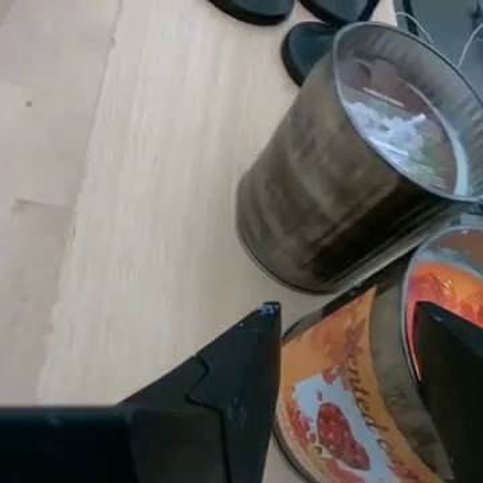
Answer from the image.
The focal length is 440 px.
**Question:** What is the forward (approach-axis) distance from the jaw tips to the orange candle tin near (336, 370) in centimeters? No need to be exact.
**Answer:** approximately 1 cm

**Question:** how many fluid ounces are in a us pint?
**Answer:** 16 fluid ounces

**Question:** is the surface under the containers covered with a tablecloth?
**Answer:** no, it's bare wood

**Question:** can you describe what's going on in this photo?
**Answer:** a black gripper is reaching around a round container with an orange label on a light wooden surface. another round container, dark and brownish, stands right next to it. some black objects and thin white cables are visible near the top edge.

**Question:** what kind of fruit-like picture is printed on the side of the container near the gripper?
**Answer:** red berries

